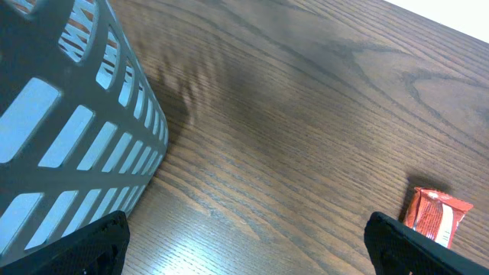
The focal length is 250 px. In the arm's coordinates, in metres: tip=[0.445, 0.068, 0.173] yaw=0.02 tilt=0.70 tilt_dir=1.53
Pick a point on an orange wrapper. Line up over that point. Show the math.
Orange wrapper: at (437, 211)
Going straight down, the gripper lands at: (235, 209)
Error right in the picture ≈ 0.201 m
Error up in the picture ≈ 0.001 m
Picture right, in the arm's axes = (cos(yaw), sin(yaw)) = (cos(0.02), sin(0.02)) = (1.000, 0.020)
Picture up, in the arm's axes = (-sin(yaw), cos(yaw)) = (-0.020, 1.000)
Move = error right · picture right + error up · picture up = 0.201 · (1.000, 0.020) + 0.001 · (-0.020, 1.000) = (0.201, 0.005) m
Target = tip + move = (0.445, 0.068) + (0.201, 0.005) = (0.646, 0.073) m
Distance to move = √(0.201² + 0.005²) = 0.201 m
Already lined up (within 0.02 m)? 0.201 ≥ 0.02, so no
